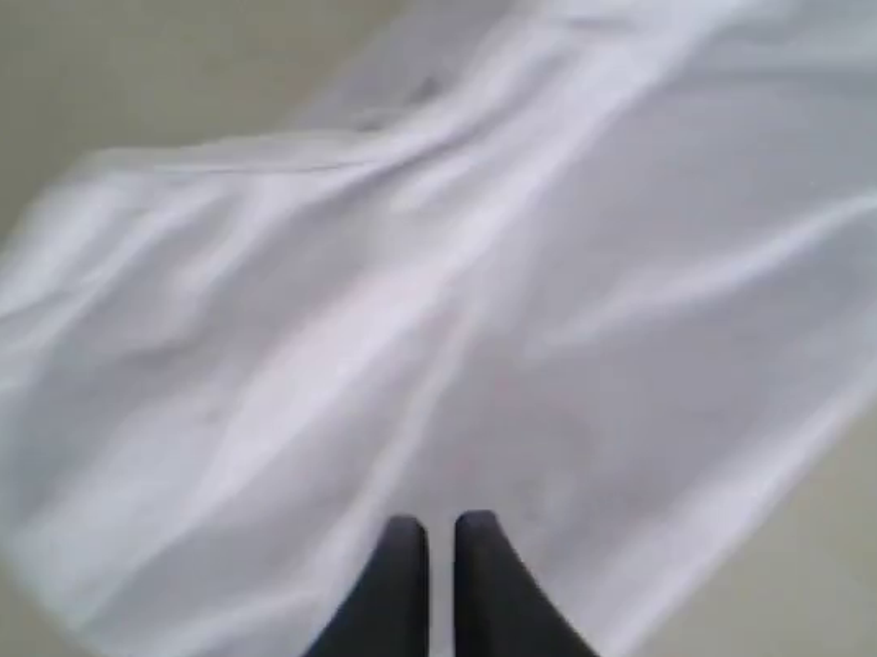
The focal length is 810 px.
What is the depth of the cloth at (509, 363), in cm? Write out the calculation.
True size ≈ 21.5 cm
Edges: (366, 55), (639, 642)
Apparent size = sqrt((639 - 366)^2 + (642 - 55)^2) = 647 px
Depth = focal length * true size / apparent size = 810 * 21.5 / 647 = 26.9 cm
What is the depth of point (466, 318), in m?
0.270
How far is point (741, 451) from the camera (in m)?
0.272
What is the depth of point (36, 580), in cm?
25.8
